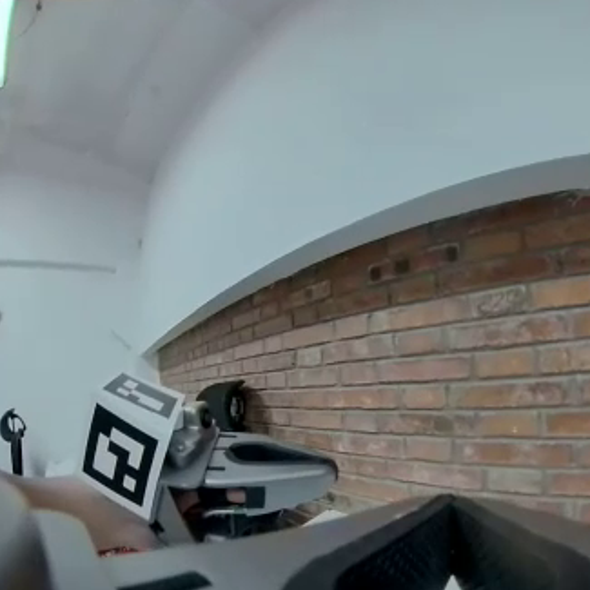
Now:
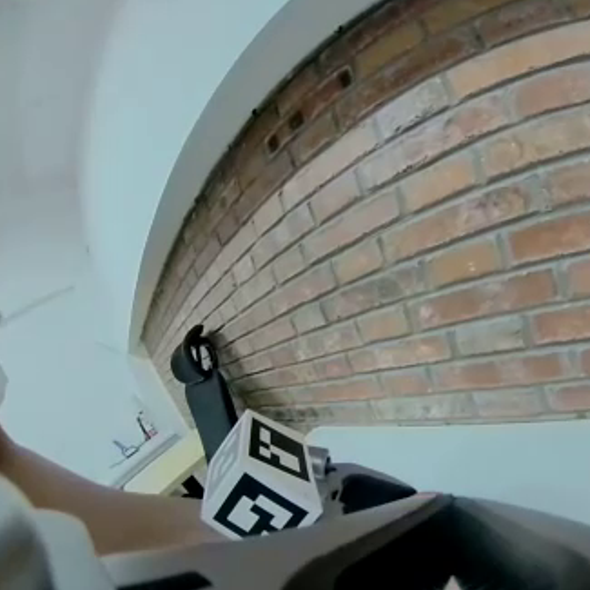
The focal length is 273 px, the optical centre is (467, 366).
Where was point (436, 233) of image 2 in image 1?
[494, 398]
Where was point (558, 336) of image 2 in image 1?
[566, 491]
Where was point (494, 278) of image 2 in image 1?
[529, 441]
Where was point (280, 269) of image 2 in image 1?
[348, 373]
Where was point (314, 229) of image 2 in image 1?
[393, 358]
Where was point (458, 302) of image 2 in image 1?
[497, 450]
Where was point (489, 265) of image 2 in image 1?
[527, 432]
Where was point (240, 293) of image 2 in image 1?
[297, 372]
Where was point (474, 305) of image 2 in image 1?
[509, 456]
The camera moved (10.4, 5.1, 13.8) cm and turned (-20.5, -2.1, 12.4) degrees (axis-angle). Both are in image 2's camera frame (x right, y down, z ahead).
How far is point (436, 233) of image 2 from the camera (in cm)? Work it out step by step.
Match in image 1: (494, 398)
Lens distortion: too large to triangulate
Estimated depth ≈ 35.9 cm
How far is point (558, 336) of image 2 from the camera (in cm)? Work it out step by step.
Match in image 1: (566, 491)
Lens distortion: too large to triangulate
Estimated depth ≈ 36.9 cm
